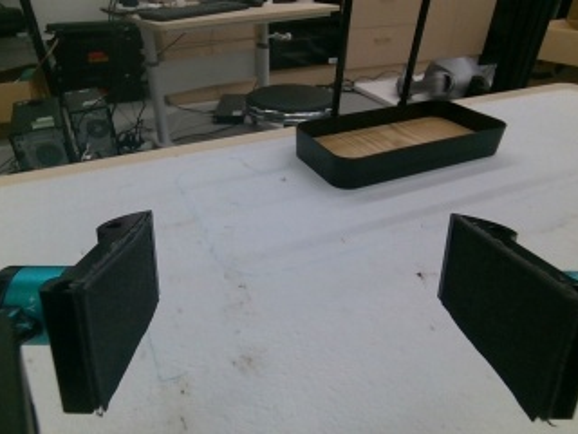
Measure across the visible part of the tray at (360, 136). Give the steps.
Real size ≈ 21.1 cm
Edge pixels: (301, 159), (504, 125)
Apparent size = √((504 − 301)² + (159 − 125)²) = 206 px
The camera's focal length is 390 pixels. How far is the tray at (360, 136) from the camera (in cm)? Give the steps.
Depth = focal length × real size / apparent size = 390 × 21.1 / 206 = 39.9 cm
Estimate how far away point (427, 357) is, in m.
0.20
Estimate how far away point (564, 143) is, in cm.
44.3
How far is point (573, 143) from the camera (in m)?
0.44
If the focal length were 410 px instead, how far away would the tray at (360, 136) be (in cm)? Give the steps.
Depth = focal length × real size / apparent size = 410 × 21.1 / 206 = 42.0 cm
